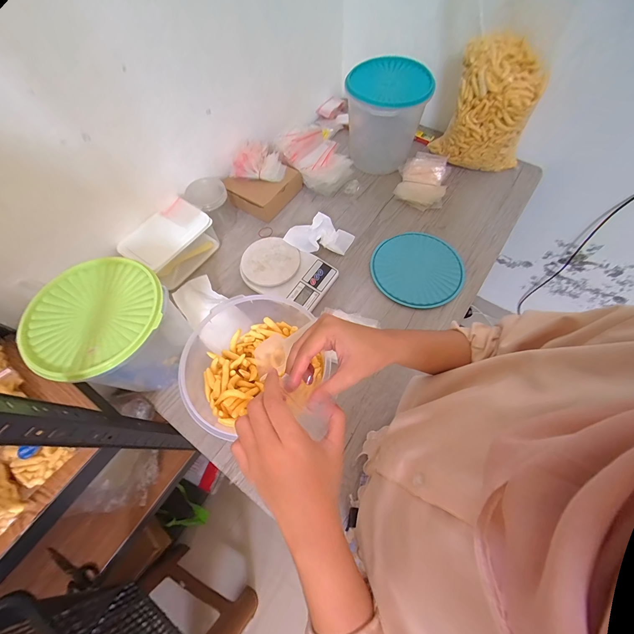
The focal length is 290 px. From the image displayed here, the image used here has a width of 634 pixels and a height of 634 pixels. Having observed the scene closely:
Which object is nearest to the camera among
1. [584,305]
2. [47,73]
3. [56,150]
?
[47,73]

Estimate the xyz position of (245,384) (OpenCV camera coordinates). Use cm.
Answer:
(-11.3, 10.8, 45.3)

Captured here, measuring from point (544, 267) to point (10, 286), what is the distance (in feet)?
5.042

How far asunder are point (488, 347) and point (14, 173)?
0.746m

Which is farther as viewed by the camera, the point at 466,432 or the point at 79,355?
the point at 79,355

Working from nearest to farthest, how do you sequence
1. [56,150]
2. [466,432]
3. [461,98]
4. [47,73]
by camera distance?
[466,432] < [47,73] < [56,150] < [461,98]

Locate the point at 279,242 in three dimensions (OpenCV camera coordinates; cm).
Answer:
(-8.9, -17.8, 68.1)

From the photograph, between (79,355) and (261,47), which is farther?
(261,47)

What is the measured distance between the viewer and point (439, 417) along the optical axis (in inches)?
11.16

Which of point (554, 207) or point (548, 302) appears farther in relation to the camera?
point (548, 302)

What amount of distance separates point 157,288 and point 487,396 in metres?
0.470

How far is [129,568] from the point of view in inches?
32.61

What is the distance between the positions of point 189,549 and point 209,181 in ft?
4.134

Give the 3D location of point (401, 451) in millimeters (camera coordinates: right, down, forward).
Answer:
(89, 142, 301)

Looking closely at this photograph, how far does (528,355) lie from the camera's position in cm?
25.8

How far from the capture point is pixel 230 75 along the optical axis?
2.886 feet

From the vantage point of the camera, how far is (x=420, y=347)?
1.022 ft

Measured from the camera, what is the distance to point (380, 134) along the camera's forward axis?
0.752 m

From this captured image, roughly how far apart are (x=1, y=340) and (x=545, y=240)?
148.3cm

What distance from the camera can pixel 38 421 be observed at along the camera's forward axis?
13.35 inches

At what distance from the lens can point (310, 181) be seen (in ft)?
2.507

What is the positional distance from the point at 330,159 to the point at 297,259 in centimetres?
31.9

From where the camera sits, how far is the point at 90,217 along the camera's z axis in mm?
555
